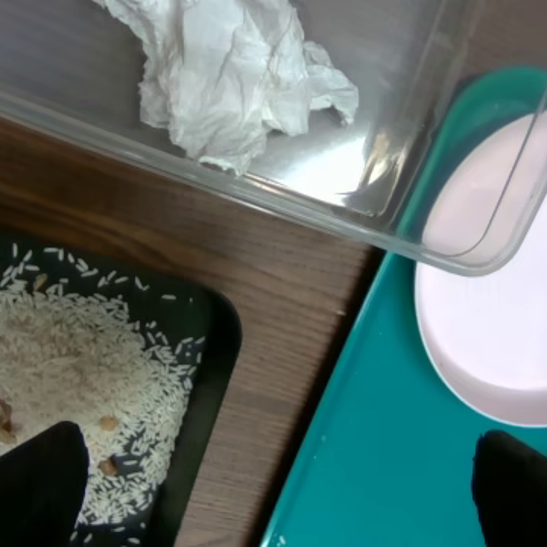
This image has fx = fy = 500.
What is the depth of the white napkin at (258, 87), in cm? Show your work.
Real size: about 10.0 cm
Edge pixels: (140, 87), (356, 87)
Size in the image = 356 - 140 = 216 px
Distance from the camera = focal length * real size / size in the image = 500 * 10.0 / 216 = 23.1 cm
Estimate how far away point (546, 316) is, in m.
0.31
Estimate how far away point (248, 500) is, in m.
0.29
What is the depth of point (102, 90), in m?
0.23
